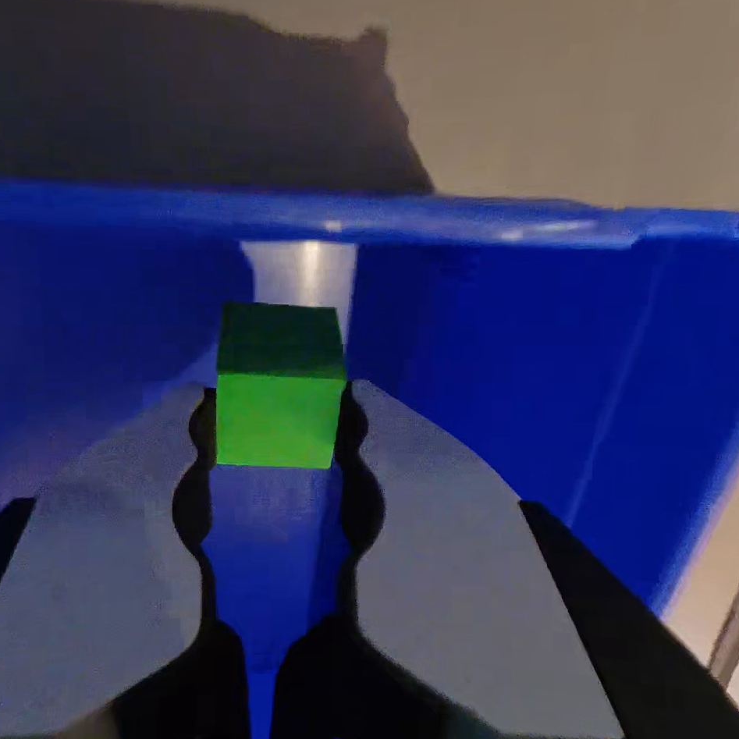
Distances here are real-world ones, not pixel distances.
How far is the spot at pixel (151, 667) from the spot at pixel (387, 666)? 2.6 centimetres
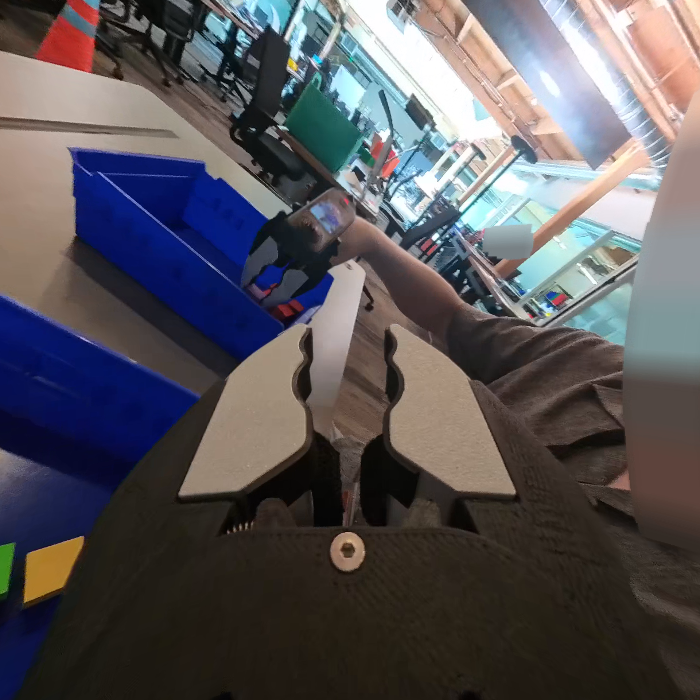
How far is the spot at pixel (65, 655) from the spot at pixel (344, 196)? 37.2 centimetres
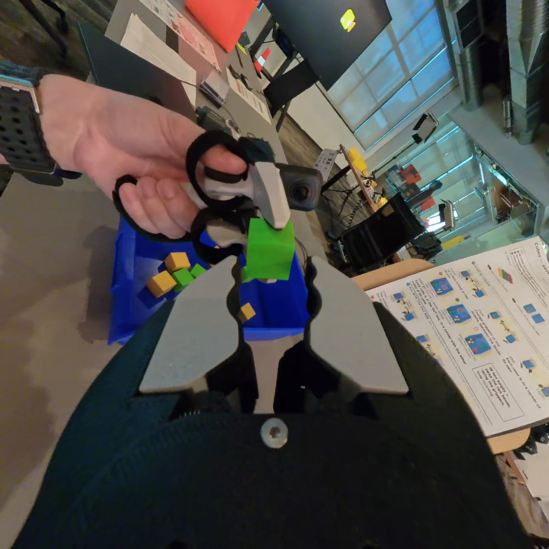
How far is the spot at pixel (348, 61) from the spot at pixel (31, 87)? 404.0 centimetres
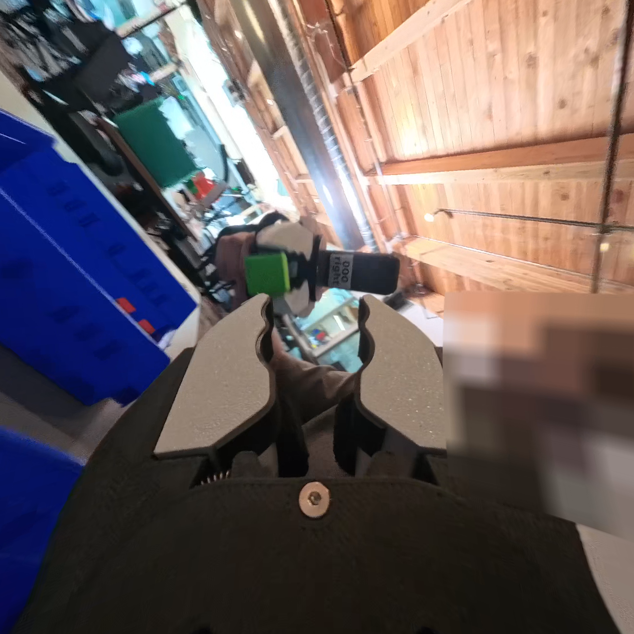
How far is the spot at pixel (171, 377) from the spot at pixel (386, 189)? 450.1 centimetres
